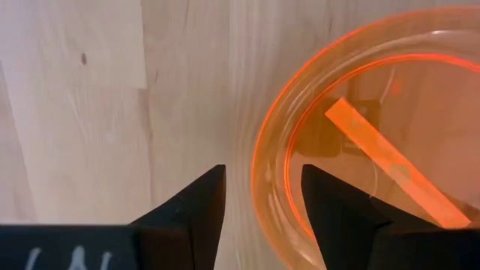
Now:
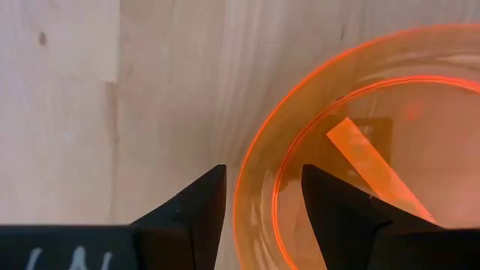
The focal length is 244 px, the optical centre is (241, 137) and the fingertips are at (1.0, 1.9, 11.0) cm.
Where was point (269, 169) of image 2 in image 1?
[279, 146]
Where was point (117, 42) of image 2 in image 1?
[143, 55]
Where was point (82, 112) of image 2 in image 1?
[120, 116]
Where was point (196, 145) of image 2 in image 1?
[216, 131]
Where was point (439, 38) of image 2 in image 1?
[416, 22]
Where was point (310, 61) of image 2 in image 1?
[305, 53]
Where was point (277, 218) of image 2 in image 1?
[289, 188]
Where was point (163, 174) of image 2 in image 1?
[192, 158]
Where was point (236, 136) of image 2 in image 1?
[249, 121]
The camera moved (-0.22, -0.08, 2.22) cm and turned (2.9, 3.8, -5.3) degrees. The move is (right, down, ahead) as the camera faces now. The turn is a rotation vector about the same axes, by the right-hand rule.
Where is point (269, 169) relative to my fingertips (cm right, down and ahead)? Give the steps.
Match in image 1: (279, 146)
Lens distortion: small
With the camera's turn undone = (279, 146) rotated by (-2.9, -3.8, 5.3) degrees = (261, 161)
Parallax in x = 261 − 269 = -8 px, too small to triangulate
Estimated depth ≈ 11.8 cm
Right of the camera = (x − centre x) × depth / focal length = (269 − 241) × 11.8 / 244 = 1.4 cm
Down from the camera = (y − centre y) × depth / focal length = (169 − 137) × 11.8 / 244 = 1.5 cm
Offset = (right, down, depth) − fingertips = (1.4, 1.5, 11.8) − (1.0, 1.9, 11.0) = (0.4, -0.4, 0.8) cm
Would closing now pinch that exact spot? maybe
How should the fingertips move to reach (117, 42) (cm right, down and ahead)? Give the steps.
Match in image 1: (143, 55)
Lens distortion: small
With the camera's turn undone = (143, 55) rotated by (-2.9, -3.8, 5.3) degrees = (133, 57)
Parallax in x = 133 − 117 = 16 px
Pixels from centre = 133 − 241 = -108 px
Depth = (focal length × move right − pixels from centre × move ahead) / parallax = (244 × (-0.22) − (-108) × 2.22) / 16 = (-53.68 − (-239.76)) / 16 = 186.08 / 16 = 11.6 cm
Right of the camera = (x − centre x) × depth / focal length = (117 − 241) × 11.6 / 244 = -5.9 cm
Down from the camera = (y − centre y) × depth / focal length = (42 − 137) × 11.6 / 244 = -4.5 cm
Offset = (right, down, depth) − fingertips = (-5.9, -4.5, 11.6) − (1.0, 1.9, 11.0) = (-6.9, -6.4, 0.6) cm
Would closing now pinch that exact spot? no
